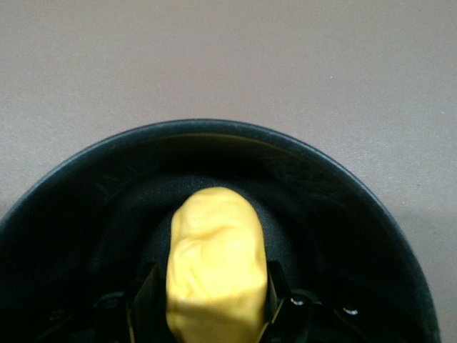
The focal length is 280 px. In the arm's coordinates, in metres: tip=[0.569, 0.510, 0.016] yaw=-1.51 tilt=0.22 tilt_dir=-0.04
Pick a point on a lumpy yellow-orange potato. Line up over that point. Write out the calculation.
Lumpy yellow-orange potato: at (216, 268)
Going straight down, the gripper lands at: (212, 273)
Offset right in the picture ≈ 0.004 m
Offset up in the picture ≈ 0.012 m
Picture right, in the arm's axes = (cos(yaw), sin(yaw)) = (cos(-1.51), sin(-1.51)) = (0.061, -0.998)
Picture up, in the arm's axes = (-sin(yaw), cos(yaw)) = (0.998, 0.061)
Move = offset right × picture right + offset up × picture up = 0.004 × (0.061, -0.998) + 0.012 × (0.998, 0.061) = (0.012, -0.003) m
Target = tip + move = (0.569, 0.510) + (0.012, -0.003) = (0.581, 0.507) m
Length of the move = √(0.012² + (-0.003)²) = 0.012 m
Lined up to begin with (within 0.02 m)? 0.012 < 0.02, so yes
